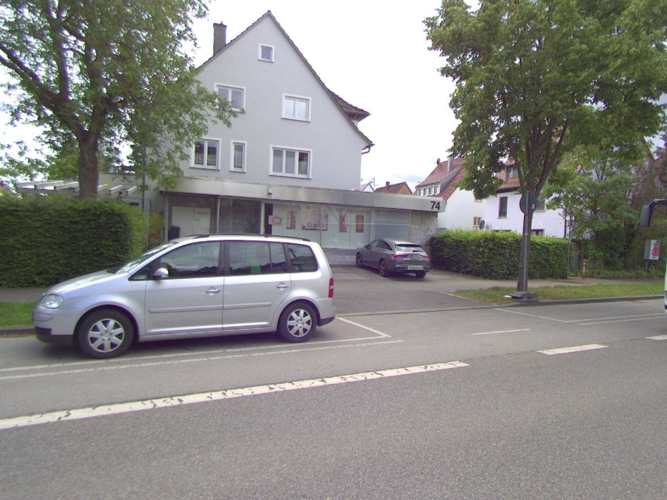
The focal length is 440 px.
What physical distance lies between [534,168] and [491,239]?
3.50 metres

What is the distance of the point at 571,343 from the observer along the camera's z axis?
714 centimetres

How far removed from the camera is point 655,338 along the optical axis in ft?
25.1

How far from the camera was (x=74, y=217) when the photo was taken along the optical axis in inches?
455

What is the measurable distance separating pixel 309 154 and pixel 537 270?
12.2 metres

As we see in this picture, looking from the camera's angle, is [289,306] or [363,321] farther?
[363,321]

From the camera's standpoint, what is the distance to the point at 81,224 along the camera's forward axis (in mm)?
11614

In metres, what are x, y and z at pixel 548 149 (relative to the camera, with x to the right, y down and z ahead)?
(7.67, -3.44, 15.66)

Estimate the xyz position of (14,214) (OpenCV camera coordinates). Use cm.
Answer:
(-791, -85, 1098)

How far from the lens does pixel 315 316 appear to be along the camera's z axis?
277 inches

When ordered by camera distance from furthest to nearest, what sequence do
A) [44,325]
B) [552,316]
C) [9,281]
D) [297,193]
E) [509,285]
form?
[297,193] > [509,285] > [9,281] > [552,316] > [44,325]

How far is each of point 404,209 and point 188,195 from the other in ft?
34.2

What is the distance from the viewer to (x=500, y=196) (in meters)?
43.3

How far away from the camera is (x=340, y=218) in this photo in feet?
70.0

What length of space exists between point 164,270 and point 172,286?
37cm

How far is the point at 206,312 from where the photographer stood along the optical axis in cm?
622

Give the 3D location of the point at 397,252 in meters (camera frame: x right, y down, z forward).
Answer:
(2.43, 0.11, 16.58)

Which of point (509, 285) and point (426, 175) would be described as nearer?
point (509, 285)

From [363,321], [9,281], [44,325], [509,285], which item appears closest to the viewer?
[44,325]

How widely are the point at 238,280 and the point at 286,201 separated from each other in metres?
14.3

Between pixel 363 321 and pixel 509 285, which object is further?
pixel 509 285

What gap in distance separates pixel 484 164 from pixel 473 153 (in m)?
1.16

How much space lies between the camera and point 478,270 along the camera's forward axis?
18.9 metres
